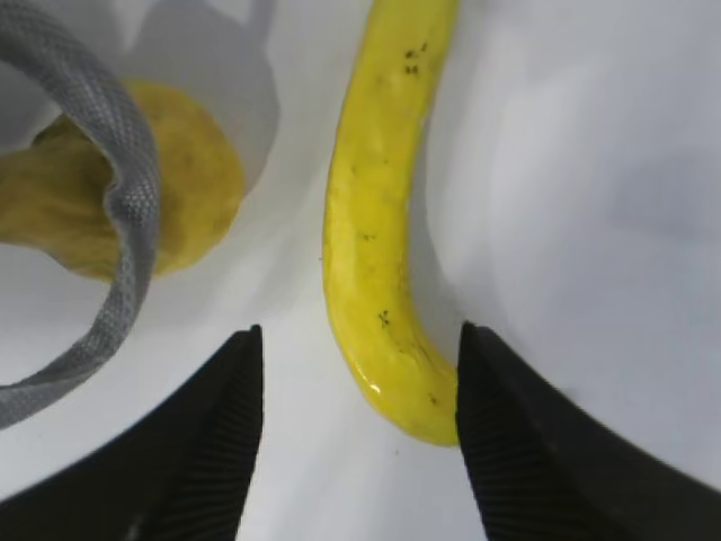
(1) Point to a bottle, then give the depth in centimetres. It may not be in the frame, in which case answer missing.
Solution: missing
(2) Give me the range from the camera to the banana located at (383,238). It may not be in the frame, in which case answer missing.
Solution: 22.1 cm
